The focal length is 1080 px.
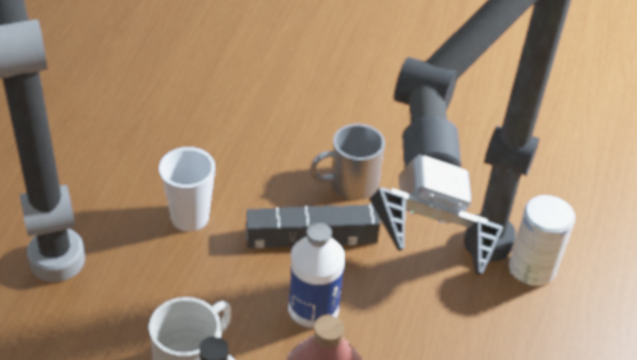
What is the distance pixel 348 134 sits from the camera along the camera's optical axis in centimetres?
166.5

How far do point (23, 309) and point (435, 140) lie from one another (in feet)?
2.17

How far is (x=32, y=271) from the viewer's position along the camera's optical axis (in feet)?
5.01

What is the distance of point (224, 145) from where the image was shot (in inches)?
68.44

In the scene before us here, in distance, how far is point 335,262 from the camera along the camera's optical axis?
1424mm

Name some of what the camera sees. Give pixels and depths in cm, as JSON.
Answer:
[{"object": "mug", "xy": [351, 170], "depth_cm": 162.4}, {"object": "cup", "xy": [187, 199], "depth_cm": 154.5}, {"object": "box", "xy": [297, 222], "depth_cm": 157.0}, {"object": "can", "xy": [541, 240], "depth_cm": 150.0}]

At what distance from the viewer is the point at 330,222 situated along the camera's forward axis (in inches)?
61.96

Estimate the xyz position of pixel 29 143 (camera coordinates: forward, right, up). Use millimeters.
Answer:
(1350, -367, 47)

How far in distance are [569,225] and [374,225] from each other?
0.27m

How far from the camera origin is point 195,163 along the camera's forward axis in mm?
1589

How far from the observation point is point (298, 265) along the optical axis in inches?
56.06

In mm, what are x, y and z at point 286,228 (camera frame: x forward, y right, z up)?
(1566, -46, -70)

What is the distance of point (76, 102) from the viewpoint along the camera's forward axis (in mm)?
1792
